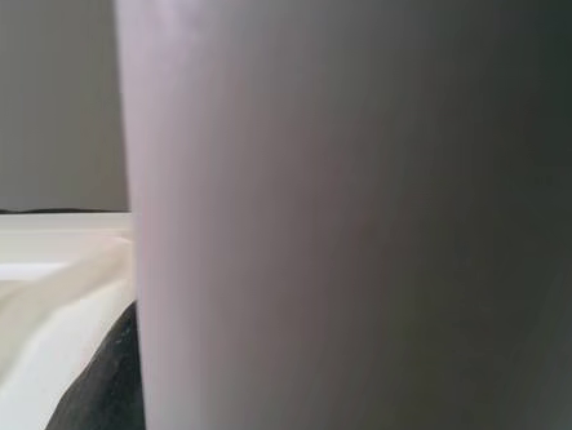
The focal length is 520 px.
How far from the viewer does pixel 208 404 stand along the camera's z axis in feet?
0.207

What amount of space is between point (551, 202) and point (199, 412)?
0.152 feet

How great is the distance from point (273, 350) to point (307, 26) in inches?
1.38

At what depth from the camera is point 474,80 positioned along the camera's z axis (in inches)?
1.99

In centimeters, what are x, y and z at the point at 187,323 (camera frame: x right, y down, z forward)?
(-1.2, 1.3, 6.2)

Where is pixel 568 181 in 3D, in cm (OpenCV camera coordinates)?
(2.7, -0.3, 5.3)

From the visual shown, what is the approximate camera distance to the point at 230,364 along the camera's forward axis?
6.1 centimetres

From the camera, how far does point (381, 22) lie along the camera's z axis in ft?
0.166

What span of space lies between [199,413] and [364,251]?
0.030m

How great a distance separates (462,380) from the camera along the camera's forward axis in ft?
0.192

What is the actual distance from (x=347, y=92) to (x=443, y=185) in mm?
13

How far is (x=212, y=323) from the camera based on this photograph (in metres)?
0.060

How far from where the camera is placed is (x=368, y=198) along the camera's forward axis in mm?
54

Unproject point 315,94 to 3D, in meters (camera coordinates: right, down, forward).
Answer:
(0.003, -0.012, 0.053)

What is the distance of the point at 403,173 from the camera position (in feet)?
0.174

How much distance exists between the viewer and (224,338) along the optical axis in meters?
0.060
